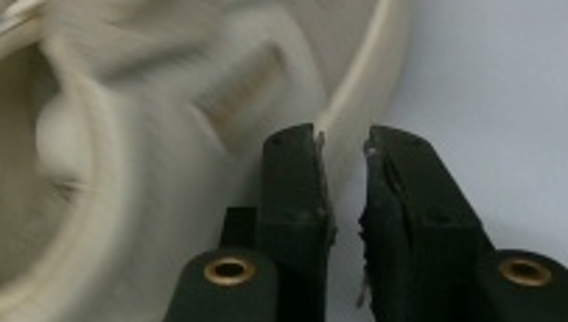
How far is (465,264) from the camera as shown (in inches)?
2.91

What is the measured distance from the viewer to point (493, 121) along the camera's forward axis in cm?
15.4

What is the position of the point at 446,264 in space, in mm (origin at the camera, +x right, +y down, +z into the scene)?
(20, 12, 74)

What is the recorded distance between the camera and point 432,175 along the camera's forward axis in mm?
84

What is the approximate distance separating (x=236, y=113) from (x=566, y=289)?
0.178ft

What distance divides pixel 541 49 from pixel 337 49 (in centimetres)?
7.5

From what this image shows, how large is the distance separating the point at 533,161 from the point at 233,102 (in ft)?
0.278

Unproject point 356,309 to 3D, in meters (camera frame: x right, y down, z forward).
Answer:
(0.016, 0.032, 0.132)

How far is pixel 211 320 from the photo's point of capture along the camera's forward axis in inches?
2.41

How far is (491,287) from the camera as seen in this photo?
0.068 metres

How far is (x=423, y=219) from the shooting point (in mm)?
74

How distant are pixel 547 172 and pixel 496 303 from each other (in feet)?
0.295

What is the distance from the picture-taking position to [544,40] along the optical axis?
165 millimetres

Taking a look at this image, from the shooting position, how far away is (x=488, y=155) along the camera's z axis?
0.149m

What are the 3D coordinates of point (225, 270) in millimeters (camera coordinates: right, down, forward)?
(-7, 13, 71)

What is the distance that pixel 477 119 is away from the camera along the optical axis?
0.509ft
